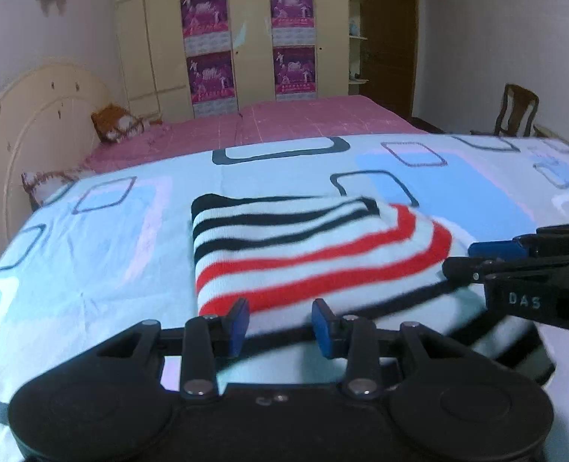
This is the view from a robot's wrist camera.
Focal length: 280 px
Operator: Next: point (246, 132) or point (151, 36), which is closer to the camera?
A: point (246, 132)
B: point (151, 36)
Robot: A
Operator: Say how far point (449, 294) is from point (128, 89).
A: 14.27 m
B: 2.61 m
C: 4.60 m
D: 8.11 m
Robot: B
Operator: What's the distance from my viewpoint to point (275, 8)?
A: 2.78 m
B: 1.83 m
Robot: B
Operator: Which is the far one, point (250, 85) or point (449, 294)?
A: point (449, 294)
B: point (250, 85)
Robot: B
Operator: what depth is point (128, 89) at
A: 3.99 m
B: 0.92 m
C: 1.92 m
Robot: C
